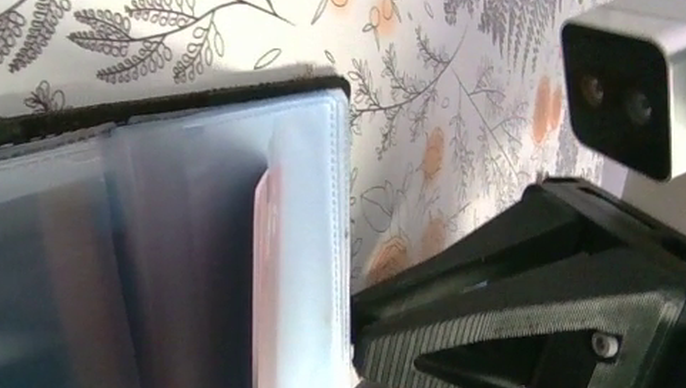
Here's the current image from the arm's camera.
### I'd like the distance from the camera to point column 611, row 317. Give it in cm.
About 16.8 cm.

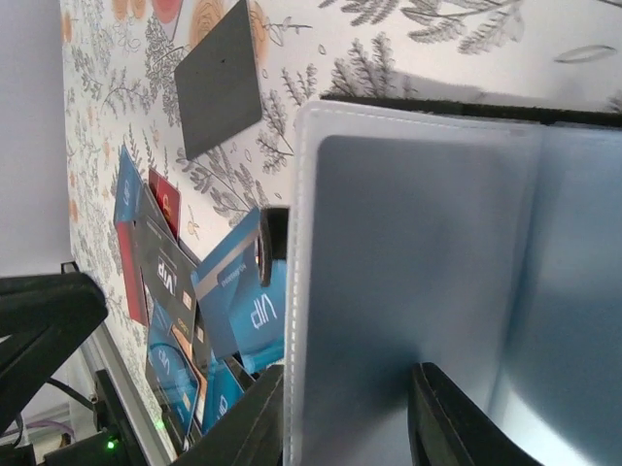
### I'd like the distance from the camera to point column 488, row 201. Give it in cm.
About 8.8 cm.

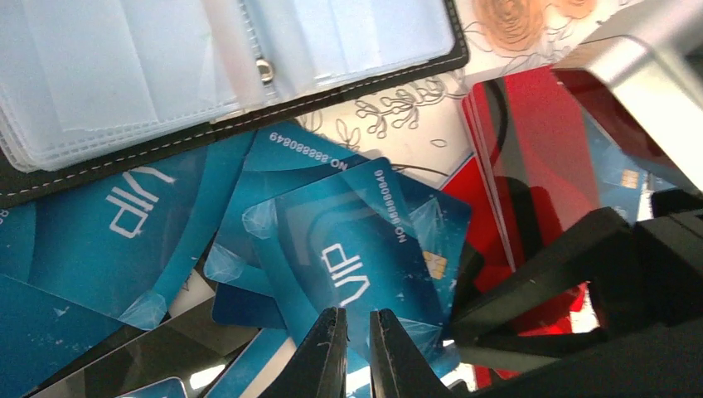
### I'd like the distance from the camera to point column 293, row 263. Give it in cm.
About 11.6 cm.

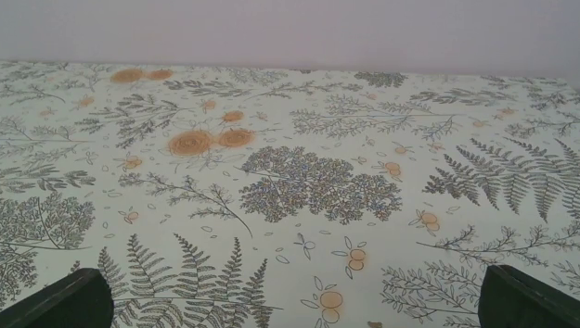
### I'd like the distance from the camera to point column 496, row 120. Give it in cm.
About 37.3 cm.

